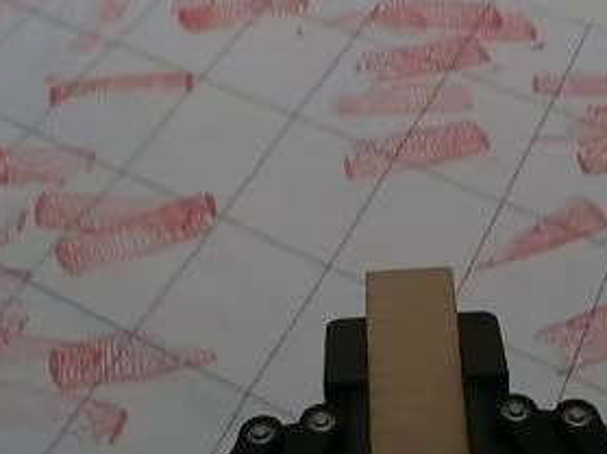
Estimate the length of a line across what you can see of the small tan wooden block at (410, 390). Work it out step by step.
True size: about 1.6 cm
Edge pixels: (371, 393), (462, 387)
Size in the image = sqrt((462 - 371)^2 + (393 - 387)^2) = 91 px
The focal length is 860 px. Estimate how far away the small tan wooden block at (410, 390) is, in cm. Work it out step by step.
Distance = focal length * true size / size in the image = 860 * 1.6 / 91 = 15.1 cm
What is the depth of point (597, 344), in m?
0.221
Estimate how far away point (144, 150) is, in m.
0.265
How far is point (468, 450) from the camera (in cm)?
14.9
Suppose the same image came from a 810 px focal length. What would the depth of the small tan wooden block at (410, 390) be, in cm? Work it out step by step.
Distance = focal length * true size / size in the image = 810 * 1.6 / 91 = 14.2 cm
